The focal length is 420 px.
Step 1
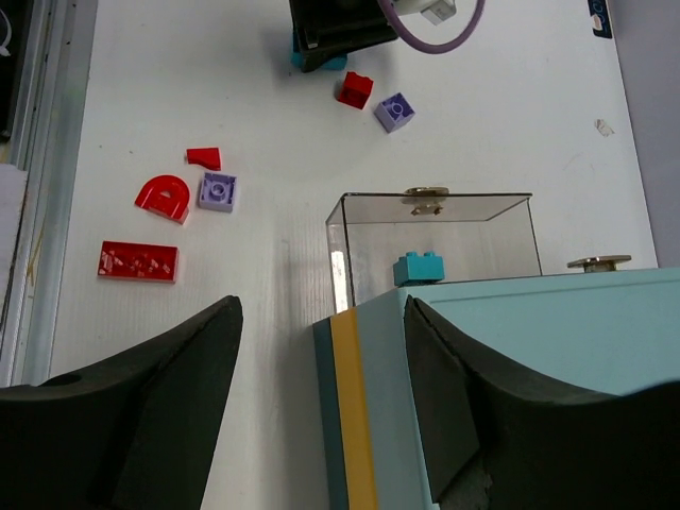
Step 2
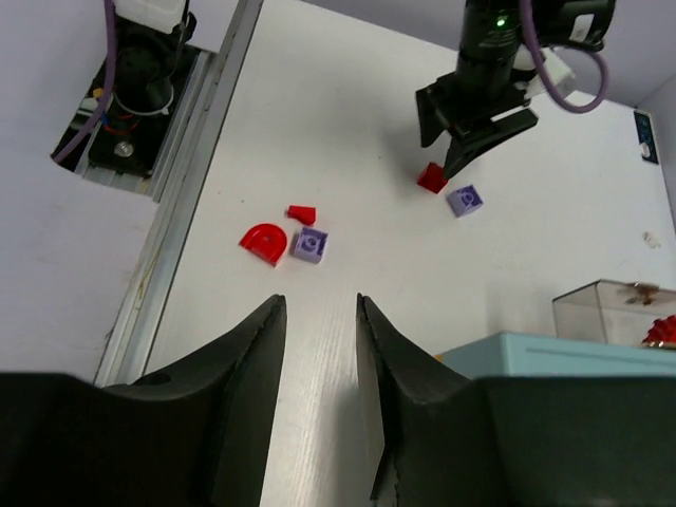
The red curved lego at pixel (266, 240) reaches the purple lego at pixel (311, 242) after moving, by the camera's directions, 4.9 cm right, 0.2 cm down and 1.4 cm forward.
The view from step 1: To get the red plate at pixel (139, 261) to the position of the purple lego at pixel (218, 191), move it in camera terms 5.9 cm right, 7.0 cm up and 4.3 cm forward.
